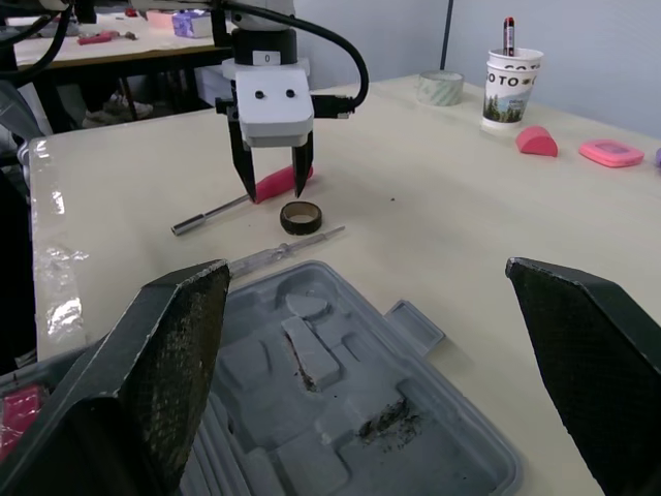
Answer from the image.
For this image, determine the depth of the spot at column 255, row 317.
Maybe 10.7 inches.
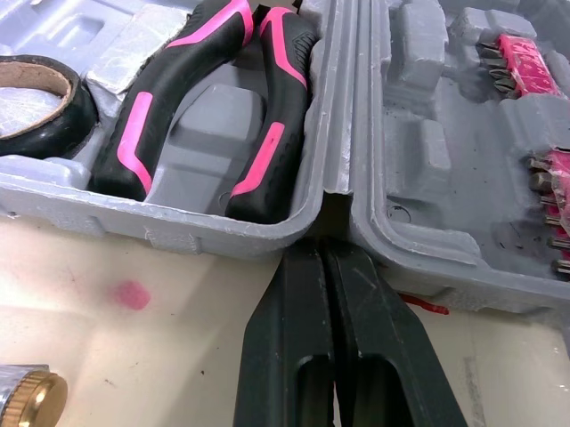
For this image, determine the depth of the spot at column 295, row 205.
Maybe 3.5 inches.
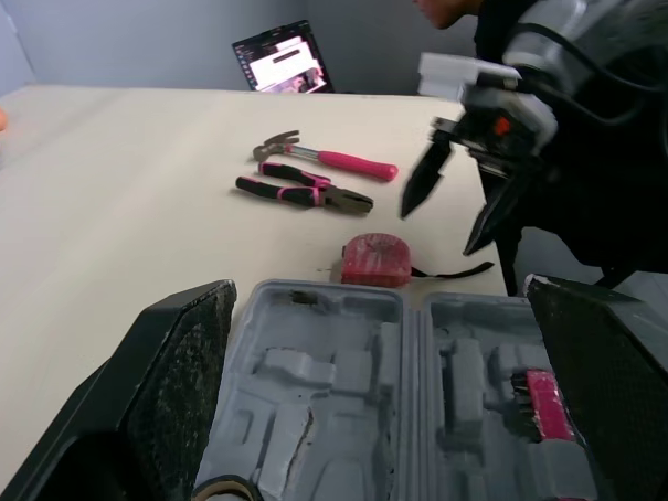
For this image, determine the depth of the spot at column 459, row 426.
Maybe 9.3 inches.
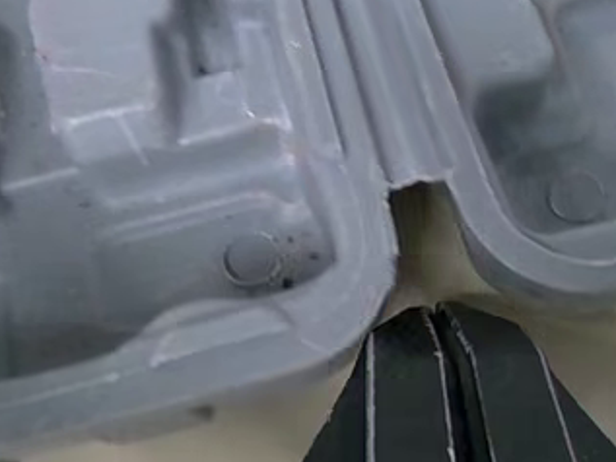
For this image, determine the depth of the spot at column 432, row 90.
Maybe 3.7 inches.
